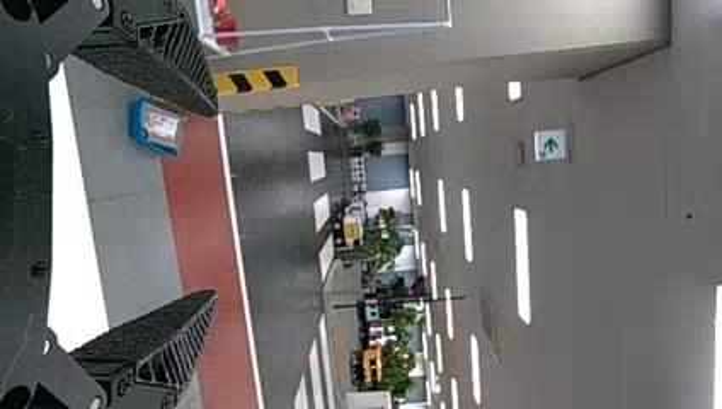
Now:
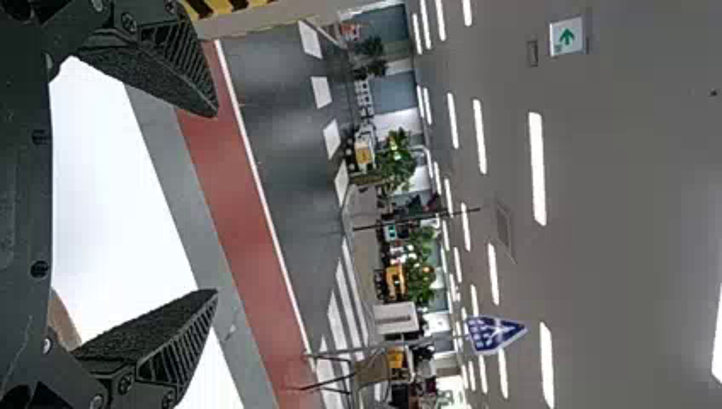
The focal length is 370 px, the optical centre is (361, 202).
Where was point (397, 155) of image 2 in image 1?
[385, 234]
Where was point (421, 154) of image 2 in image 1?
[409, 234]
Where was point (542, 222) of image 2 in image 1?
[526, 320]
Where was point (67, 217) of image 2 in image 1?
out of view
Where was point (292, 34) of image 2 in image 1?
[294, 113]
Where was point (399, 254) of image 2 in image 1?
[379, 335]
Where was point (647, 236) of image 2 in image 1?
[634, 351]
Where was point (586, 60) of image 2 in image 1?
[569, 169]
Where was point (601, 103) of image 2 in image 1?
[584, 209]
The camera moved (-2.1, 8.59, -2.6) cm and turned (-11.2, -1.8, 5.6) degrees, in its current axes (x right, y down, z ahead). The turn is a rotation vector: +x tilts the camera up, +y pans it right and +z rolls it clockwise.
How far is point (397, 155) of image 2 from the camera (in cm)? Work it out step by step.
Match in image 1: (385, 234)
Lens distortion: small
With the camera's turn undone = (385, 234) rotated by (11.2, 1.8, -5.6) degrees = (396, 158)
Parallax in y = 158 - 155 = 3 px, too small to triangulate
Estimated depth ≈ 955.3 cm
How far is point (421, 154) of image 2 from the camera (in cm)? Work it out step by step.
Match in image 1: (409, 234)
Lens distortion: small
With the camera's turn undone = (409, 234) rotated by (11.2, 1.8, -5.6) degrees = (420, 156)
Parallax in y = 156 - 154 = 2 px, too small to triangulate
Estimated depth ≈ 1119.9 cm
